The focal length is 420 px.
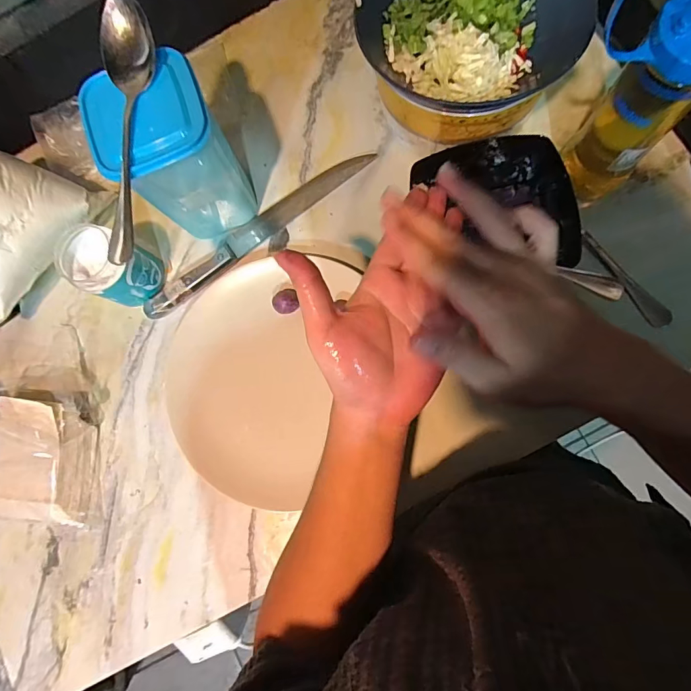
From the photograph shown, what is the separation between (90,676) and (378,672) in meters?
0.39

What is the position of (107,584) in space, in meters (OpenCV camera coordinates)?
(-0.246, 0.246, 0.435)

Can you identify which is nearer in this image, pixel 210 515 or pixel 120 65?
pixel 120 65

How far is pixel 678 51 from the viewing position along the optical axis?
0.27 meters

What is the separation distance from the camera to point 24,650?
43.4cm

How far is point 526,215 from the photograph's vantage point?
0.878ft

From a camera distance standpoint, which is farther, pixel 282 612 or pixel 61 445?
pixel 61 445

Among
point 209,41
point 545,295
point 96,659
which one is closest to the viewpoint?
point 545,295

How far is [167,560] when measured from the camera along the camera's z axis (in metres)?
0.43

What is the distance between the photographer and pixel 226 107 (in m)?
0.49

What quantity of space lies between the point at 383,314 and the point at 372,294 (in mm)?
15

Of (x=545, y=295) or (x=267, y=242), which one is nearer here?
(x=545, y=295)

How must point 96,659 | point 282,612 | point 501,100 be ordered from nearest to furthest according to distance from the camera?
1. point 282,612
2. point 501,100
3. point 96,659

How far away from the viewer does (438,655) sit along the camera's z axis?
0.661ft

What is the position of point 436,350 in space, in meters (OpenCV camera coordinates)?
(0.050, 0.003, 0.232)

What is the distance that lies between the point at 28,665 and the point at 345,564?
39.4 centimetres

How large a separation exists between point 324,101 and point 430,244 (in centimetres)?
32.4

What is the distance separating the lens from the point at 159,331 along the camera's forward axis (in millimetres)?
469

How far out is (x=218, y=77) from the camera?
0.49 m

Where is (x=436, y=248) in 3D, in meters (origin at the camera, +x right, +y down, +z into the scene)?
(0.056, -0.059, 0.260)

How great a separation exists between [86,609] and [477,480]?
415mm

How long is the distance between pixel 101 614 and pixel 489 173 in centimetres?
59.1

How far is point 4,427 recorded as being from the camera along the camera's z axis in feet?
1.43
